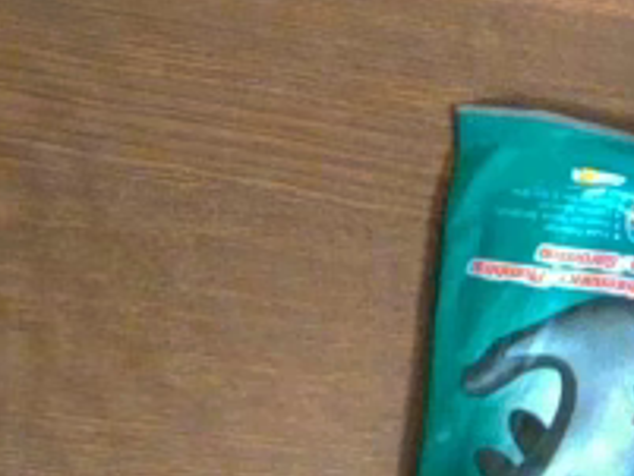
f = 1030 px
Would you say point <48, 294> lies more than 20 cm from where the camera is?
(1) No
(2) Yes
(2)
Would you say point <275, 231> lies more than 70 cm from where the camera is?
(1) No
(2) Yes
(1)
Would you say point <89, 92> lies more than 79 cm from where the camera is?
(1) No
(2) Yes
(1)
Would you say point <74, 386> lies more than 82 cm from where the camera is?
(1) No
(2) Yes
(1)
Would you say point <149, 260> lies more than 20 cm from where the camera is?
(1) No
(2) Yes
(2)
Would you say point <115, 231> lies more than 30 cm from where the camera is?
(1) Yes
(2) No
(1)
